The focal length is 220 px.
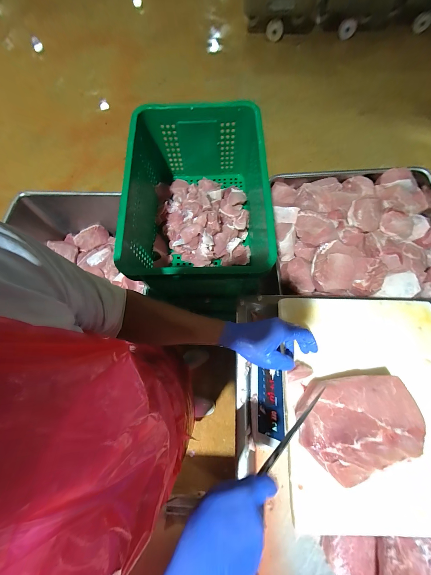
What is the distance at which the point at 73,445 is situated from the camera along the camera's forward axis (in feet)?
0.50

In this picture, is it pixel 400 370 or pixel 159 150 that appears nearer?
pixel 400 370

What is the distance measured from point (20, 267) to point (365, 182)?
119.0cm

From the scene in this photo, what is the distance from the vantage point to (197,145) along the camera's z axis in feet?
2.45

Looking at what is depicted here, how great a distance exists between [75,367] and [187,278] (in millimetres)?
367

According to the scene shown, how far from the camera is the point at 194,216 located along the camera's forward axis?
690mm

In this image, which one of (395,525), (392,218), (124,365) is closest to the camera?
(124,365)

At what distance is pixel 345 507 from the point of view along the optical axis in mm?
349

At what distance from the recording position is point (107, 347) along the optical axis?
0.609 feet

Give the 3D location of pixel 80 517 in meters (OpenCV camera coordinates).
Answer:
(-0.101, 0.173, 0.166)

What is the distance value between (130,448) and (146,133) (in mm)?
787

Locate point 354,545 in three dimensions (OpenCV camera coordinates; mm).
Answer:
(274, 507, 435)

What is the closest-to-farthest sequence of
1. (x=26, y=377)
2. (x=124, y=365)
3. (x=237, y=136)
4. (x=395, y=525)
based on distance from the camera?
(x=26, y=377)
(x=124, y=365)
(x=395, y=525)
(x=237, y=136)

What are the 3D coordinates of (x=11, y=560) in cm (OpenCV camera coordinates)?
(-11.3, 15.2, 12.3)

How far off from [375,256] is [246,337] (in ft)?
2.23

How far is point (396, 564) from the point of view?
0.37 meters

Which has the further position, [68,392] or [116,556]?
[116,556]

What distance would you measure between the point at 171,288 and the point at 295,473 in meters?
0.50

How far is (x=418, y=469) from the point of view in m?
0.37

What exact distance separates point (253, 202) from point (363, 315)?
0.57 metres

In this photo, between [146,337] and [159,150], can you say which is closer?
[146,337]

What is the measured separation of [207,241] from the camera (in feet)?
2.23

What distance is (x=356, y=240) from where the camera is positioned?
0.85 meters
